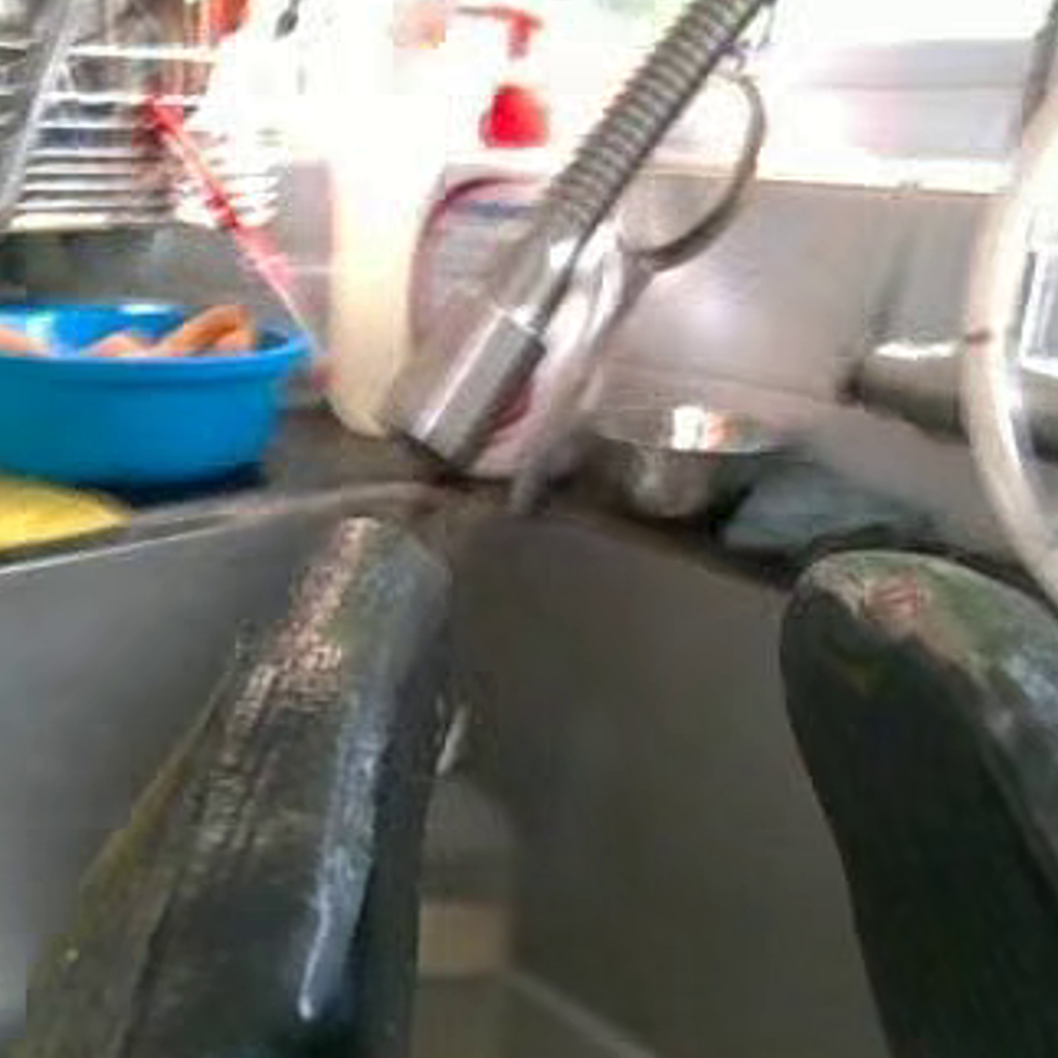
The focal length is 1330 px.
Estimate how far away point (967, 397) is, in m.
0.44
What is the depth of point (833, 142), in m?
0.52
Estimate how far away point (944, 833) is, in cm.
7.4
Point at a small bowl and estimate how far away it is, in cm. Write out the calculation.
Pixel: (676, 466)
Edge pixels: (594, 461), (768, 461)
Span in pixels = 768 − 594 = 174 px
Actual span ≈ 7.1 cm
Distance from the camera = focal length × actual span ÷ span in pixels = 1330 × 7.1 ÷ 174 = 54.3 cm
